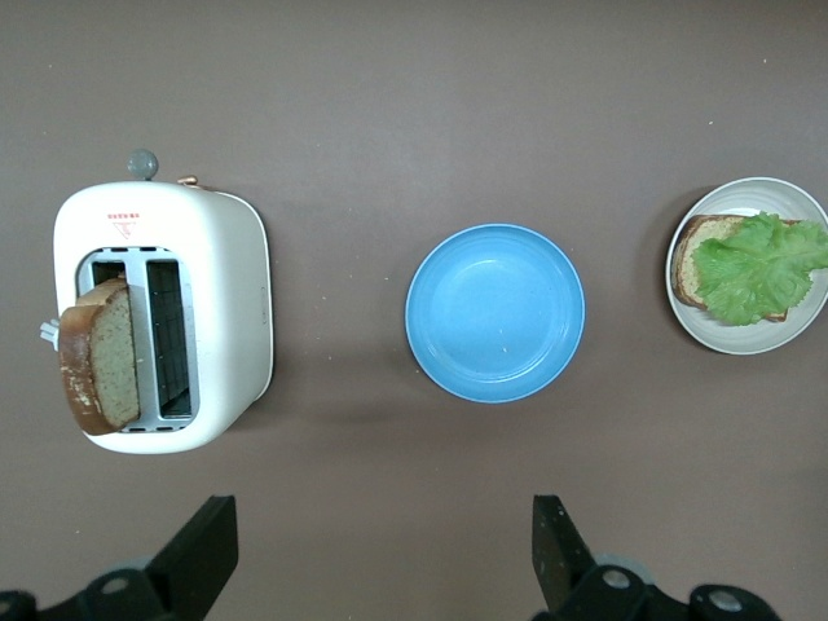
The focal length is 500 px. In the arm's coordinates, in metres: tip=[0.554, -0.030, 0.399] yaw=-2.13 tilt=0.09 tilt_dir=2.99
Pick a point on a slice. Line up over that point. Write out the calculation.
Slice: pixel (96, 352)
Where the gripper would land: (395, 309)
Gap right in the picture ≈ -0.206 m
Gap up in the picture ≈ 0.010 m (measured in the arm's xy plane; from this camera angle, the point appears below the landing spot)
Picture right, in the arm's axes = (cos(yaw), sin(yaw)) = (cos(-2.13), sin(-2.13)) = (-0.531, -0.848)
Picture up, in the arm's axes = (-sin(yaw), cos(yaw)) = (0.848, -0.531)
Move = gap right × picture right + gap up × picture up = -0.206 × (-0.531, -0.848) + 0.010 × (0.848, -0.531) = (0.118, 0.169) m
New position = tip + move = (0.554, -0.030) + (0.118, 0.169) = (0.672, 0.139) m
Length of the move = √(0.118² + 0.169²) = 0.206 m
Lined up to begin with (within 0.02 m)? 0.206 ≥ 0.02, so no
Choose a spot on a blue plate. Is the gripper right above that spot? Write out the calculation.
Blue plate: pixel (496, 304)
Where the gripper would land: (395, 309)
Gap right in the picture ≈ 0.114 m
Gap up in the picture ≈ 0.003 m
Picture right, in the arm's axes = (cos(yaw), sin(yaw)) = (cos(-2.13), sin(-2.13)) = (-0.531, -0.848)
Picture up, in the arm's axes = (-sin(yaw), cos(yaw)) = (0.848, -0.531)
Move = gap right × picture right + gap up × picture up = 0.114 × (-0.531, -0.848) + 0.003 × (0.848, -0.531) = (-0.058, -0.098) m
New position = tip + move = (0.554, -0.030) + (-0.058, -0.098) = (0.496, -0.128) m
Length of the move = √((-0.058)² + (-0.098)²) = 0.114 m
Lined up (within 0.02 m)? 0.114 ≥ 0.02, so no
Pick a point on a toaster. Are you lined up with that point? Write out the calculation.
Toaster: pixel (185, 242)
Where the gripper would land: (395, 309)
Gap right in the picture ≈ -0.159 m
Gap up in the picture ≈ 0.083 m
Picture right, in the arm's axes = (cos(yaw), sin(yaw)) = (cos(-2.13), sin(-2.13)) = (-0.531, -0.848)
Picture up, in the arm's axes = (-sin(yaw), cos(yaw)) = (0.848, -0.531)
Move = gap right × picture right + gap up × picture up = -0.159 × (-0.531, -0.848) + 0.083 × (0.848, -0.531) = (0.155, 0.091) m
New position = tip + move = (0.554, -0.030) + (0.155, 0.091) = (0.709, 0.061) m
Length of the move = √(0.155² + 0.091²) = 0.180 m
Lined up (within 0.02 m)? 0.180 ≥ 0.02, so no
